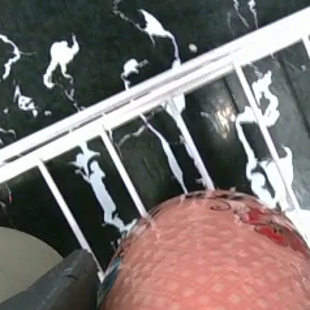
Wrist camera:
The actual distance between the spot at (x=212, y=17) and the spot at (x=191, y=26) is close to 10 mm.
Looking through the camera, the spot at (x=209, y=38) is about 227 mm away.
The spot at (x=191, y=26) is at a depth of 227 mm.
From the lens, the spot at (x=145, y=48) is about 229 mm away.
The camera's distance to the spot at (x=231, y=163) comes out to 232 mm.
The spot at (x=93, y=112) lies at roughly 228 mm from the camera.
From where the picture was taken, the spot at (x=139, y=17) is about 228 mm away.
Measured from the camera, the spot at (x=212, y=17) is 226 mm away.
